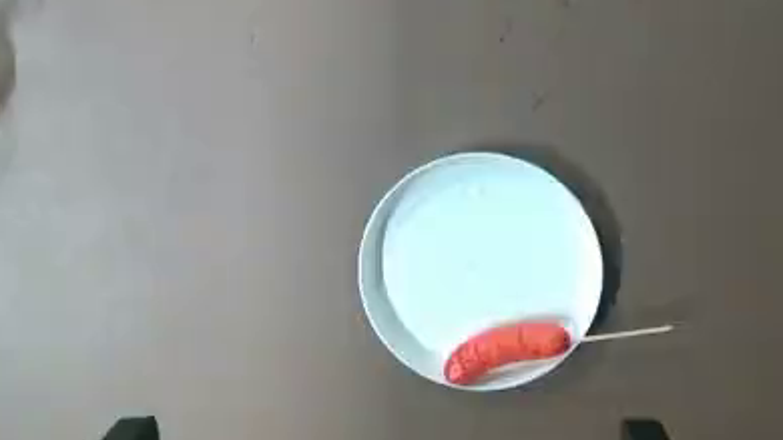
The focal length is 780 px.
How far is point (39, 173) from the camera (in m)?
0.62
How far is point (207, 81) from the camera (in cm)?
60.4
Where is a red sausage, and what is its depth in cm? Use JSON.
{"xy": [500, 346], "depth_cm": 58.5}
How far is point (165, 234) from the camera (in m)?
0.62
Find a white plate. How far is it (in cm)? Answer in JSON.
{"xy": [478, 242], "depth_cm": 59.8}
